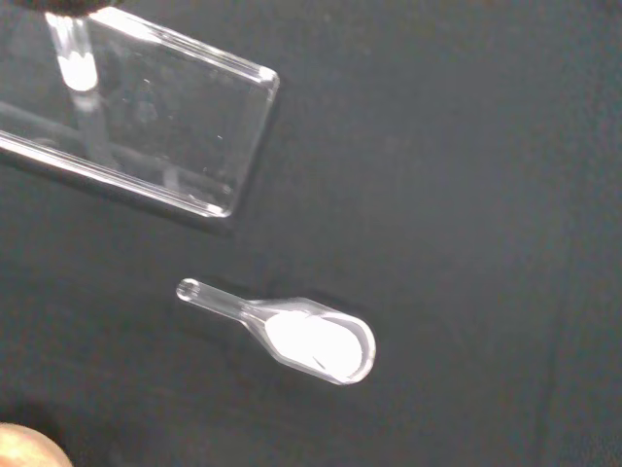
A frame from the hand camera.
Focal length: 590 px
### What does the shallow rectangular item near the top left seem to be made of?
Clear plastic or glass

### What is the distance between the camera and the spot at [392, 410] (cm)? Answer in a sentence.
Relative to the camera, the spot at [392, 410] sits at a depth of 32.0 cm.

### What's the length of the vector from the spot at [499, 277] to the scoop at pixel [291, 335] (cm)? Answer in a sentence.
The segment joining the spot at [499, 277] and the scoop at pixel [291, 335] has a length of 13.5 cm.

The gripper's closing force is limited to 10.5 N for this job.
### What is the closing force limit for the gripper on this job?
The gripper's closing force is limited to 10.5 N.

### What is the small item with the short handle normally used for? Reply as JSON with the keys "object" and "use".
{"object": "scoop", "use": "picking up and moving loose material such as powder or grains"}

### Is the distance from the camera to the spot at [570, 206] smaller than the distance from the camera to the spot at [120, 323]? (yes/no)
no

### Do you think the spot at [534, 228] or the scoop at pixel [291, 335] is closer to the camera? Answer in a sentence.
Between the spot at [534, 228] and the scoop at pixel [291, 335], the one more in the foreground is the scoop at pixel [291, 335].

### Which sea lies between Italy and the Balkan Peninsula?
The Adriatic Sea lies between Italy and the Balkan Peninsula.

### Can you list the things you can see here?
I can see a clear scoop with something white in it, part of a clear rectangular tray, a dark surface, a clear rod-like piece with a white end at the top left, and a rounded tan shape in the bottom left corner.

